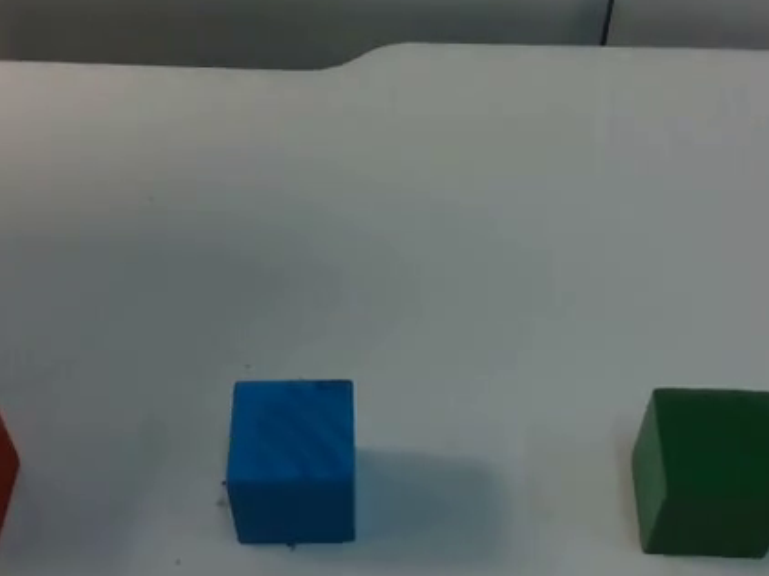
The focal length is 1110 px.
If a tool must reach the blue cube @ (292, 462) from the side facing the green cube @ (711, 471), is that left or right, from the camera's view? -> Right
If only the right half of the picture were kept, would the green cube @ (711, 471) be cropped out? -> No
